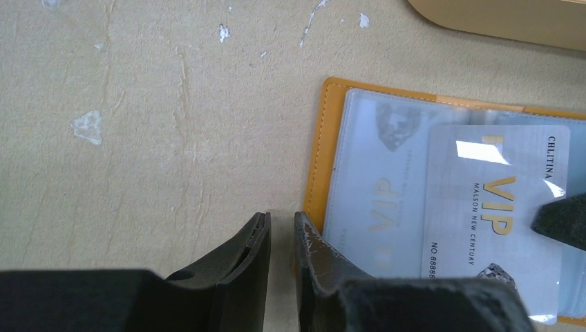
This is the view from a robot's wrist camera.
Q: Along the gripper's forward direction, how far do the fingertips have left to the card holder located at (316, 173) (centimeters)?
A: 2.0 centimeters
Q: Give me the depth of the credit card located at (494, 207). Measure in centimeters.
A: 13.4 centimeters
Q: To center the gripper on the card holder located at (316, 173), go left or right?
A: right
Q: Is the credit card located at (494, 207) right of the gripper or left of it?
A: right
